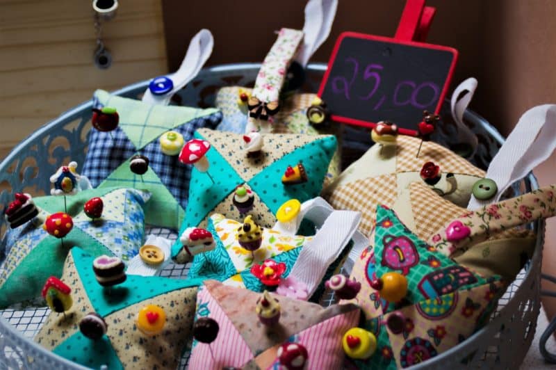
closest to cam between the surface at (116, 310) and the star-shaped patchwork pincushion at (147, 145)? The surface at (116, 310).
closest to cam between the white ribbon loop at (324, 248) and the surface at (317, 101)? The white ribbon loop at (324, 248).
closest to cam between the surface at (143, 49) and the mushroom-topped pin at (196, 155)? The mushroom-topped pin at (196, 155).
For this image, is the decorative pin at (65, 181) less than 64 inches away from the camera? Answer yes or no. Yes.
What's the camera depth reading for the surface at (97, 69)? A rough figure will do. 33 inches.
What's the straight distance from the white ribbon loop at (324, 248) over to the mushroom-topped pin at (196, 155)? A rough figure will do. 4 inches.
